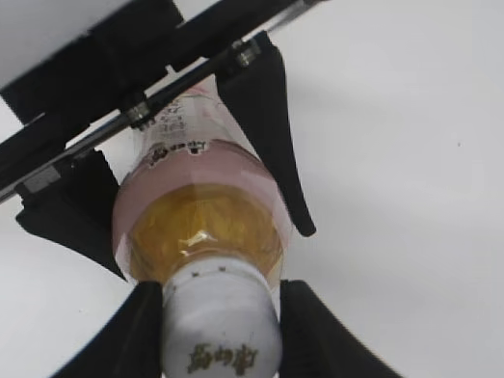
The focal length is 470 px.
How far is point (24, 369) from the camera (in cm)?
29.8
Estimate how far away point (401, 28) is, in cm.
33.1
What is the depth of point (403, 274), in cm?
33.5
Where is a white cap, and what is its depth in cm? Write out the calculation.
Pixel: (222, 333)
Edge pixels: (163, 330), (279, 330)
Size in pixels = 279 - 163 = 116 px
True size: about 2.5 cm
Distance = focal length * true size / size in pixels = 470 * 2.5 / 116 = 10.1 cm
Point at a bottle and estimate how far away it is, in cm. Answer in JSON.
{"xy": [202, 226], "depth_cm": 12.5}
